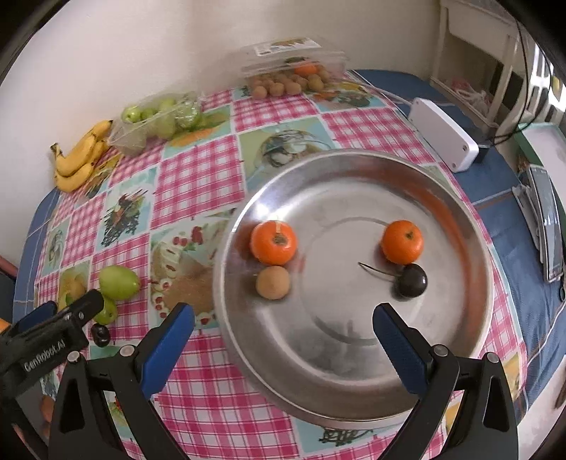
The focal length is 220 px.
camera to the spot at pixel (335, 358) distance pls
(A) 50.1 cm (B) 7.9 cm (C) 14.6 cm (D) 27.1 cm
C
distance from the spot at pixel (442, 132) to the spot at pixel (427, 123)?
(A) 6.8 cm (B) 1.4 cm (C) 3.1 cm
C
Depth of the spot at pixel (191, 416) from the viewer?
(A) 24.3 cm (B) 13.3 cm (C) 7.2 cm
B
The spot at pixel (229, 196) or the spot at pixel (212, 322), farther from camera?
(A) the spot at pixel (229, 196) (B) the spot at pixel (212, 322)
A
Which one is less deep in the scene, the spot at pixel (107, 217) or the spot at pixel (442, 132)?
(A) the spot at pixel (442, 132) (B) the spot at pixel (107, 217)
A
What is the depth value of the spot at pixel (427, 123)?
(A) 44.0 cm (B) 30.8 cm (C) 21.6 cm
C
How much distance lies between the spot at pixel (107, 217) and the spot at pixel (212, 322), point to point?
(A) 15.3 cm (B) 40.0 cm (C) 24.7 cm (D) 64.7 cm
C
